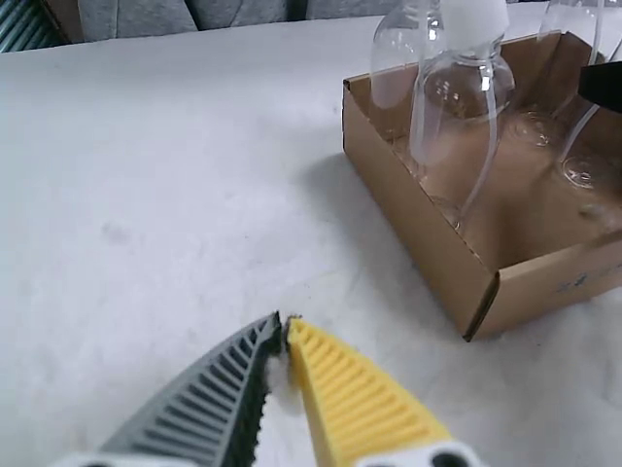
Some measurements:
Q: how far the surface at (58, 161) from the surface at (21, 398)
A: roughly 17.0 cm
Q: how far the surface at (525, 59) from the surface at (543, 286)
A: roughly 17.8 cm
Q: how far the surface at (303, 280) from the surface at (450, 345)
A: roughly 8.0 cm
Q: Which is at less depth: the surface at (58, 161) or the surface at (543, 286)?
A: the surface at (543, 286)
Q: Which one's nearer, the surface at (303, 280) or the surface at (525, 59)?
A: the surface at (303, 280)
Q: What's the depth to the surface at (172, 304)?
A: roughly 23.0 cm
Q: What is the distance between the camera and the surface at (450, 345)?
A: roughly 20.9 cm
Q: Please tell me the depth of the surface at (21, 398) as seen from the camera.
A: roughly 20.1 cm
